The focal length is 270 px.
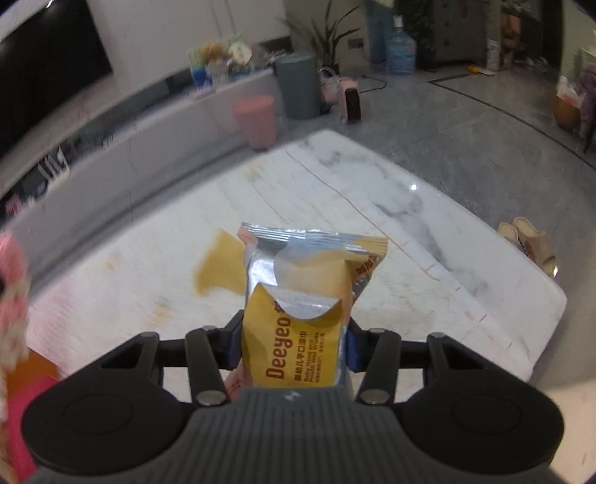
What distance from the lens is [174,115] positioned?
1282 millimetres

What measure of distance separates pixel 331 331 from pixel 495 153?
4.660 feet

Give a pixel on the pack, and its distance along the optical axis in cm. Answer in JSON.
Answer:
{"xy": [297, 335], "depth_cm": 10.1}

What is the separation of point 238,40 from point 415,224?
5.531 ft

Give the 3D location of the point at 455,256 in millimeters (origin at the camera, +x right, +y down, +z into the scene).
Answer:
(199, 9, 304)

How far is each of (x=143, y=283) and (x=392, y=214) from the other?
37.1 cm

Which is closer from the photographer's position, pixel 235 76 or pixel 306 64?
pixel 306 64

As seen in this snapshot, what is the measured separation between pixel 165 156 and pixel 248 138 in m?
0.49

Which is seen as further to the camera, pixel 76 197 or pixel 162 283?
pixel 76 197

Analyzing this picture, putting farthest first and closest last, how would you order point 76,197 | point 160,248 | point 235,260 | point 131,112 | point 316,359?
point 131,112 > point 76,197 > point 160,248 > point 235,260 > point 316,359

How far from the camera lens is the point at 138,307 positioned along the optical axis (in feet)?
1.12

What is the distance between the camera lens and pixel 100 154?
117.1 cm

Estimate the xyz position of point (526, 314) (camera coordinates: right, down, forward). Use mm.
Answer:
(266, 74, 232)

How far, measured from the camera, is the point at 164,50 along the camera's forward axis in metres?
1.19

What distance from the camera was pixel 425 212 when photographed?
0.36m

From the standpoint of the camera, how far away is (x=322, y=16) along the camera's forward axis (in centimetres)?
145.6

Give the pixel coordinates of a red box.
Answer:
[19, 421]

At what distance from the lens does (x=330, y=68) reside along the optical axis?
4.898ft

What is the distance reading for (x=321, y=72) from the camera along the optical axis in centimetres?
147.8

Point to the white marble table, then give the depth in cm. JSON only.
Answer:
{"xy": [428, 223], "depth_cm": 34.5}
